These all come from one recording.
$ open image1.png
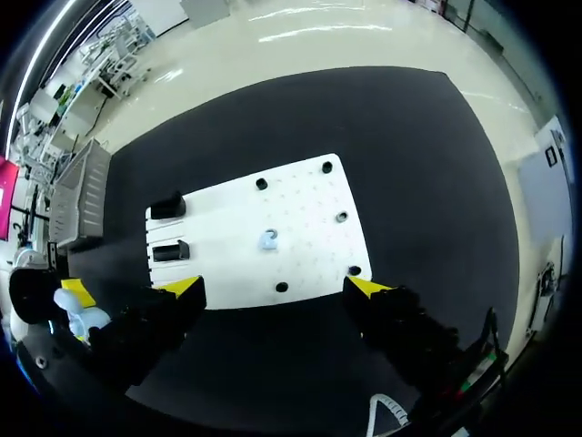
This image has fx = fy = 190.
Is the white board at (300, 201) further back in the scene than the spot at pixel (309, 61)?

No.

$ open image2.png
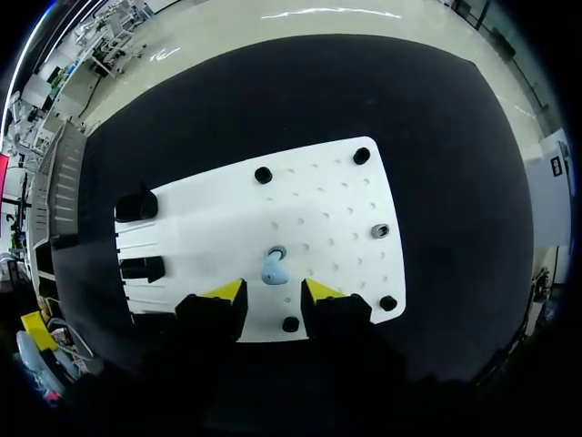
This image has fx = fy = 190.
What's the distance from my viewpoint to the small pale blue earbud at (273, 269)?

0.115 m.

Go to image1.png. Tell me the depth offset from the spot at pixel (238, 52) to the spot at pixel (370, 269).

-1.306 m.

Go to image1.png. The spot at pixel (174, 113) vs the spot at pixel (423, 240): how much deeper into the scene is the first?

1.233 m.

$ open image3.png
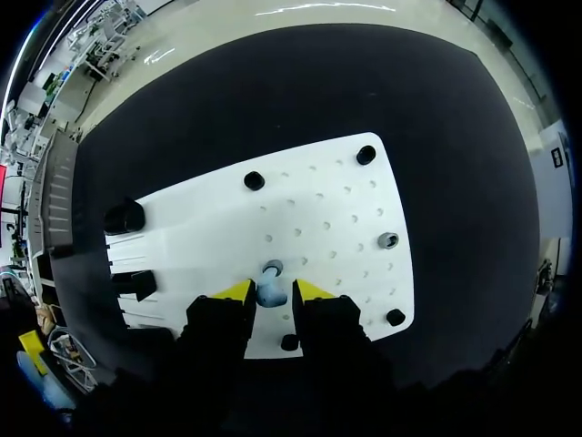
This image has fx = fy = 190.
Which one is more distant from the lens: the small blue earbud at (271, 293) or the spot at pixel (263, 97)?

The spot at pixel (263, 97).

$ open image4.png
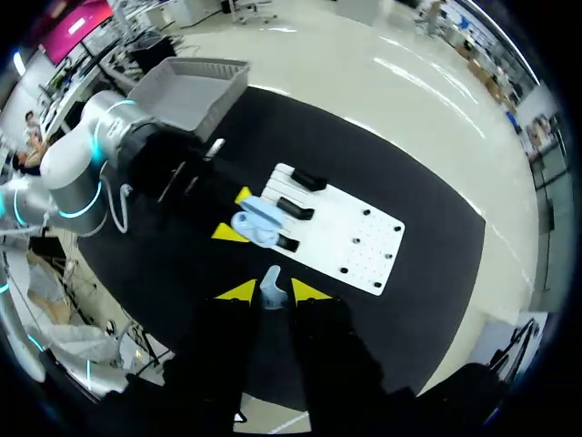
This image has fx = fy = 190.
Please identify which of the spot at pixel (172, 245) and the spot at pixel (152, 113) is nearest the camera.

The spot at pixel (172, 245).

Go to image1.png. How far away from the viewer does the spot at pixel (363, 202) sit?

0.210 m.

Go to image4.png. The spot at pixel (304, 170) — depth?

0.373 m.

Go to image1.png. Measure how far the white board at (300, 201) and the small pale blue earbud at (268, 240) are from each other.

0.061 m.

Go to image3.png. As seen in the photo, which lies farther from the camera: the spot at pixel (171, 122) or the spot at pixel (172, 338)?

The spot at pixel (171, 122).

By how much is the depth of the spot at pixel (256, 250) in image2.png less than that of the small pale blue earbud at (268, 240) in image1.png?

0.042 m.

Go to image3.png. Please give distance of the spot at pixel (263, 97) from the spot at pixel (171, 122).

0.099 m.

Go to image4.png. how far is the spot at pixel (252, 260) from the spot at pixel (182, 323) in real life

0.208 m.

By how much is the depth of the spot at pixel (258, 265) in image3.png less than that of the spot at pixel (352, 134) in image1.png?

0.102 m.

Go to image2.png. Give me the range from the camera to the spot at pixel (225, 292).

0.093 m.

